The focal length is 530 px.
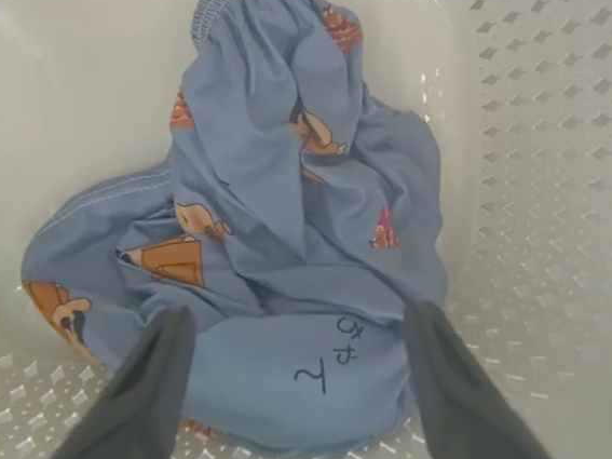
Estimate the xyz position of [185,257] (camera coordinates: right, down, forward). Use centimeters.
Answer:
(-5.3, 1.3, 23.2)

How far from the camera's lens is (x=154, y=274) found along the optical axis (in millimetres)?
235

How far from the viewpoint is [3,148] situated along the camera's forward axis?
229 mm

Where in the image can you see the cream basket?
(573, 63)

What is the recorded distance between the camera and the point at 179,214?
0.777ft

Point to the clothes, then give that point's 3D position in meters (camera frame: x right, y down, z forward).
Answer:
(284, 204), at (-0.009, -0.010, 0.222)

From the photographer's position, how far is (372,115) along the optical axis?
0.245 m

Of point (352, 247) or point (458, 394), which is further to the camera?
point (352, 247)

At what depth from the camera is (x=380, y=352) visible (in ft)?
0.612

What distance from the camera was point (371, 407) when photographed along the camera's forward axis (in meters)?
0.182

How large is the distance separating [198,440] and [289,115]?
0.137m

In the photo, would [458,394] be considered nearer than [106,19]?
Yes

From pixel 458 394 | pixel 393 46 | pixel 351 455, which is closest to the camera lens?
pixel 458 394

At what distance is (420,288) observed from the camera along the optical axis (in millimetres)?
228

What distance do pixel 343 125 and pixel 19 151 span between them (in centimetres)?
14.2

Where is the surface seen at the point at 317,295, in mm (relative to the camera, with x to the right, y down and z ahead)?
(5, 26, 203)

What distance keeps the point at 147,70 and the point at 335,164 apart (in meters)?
0.095

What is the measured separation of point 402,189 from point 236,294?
8.7 centimetres

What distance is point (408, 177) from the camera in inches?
9.49
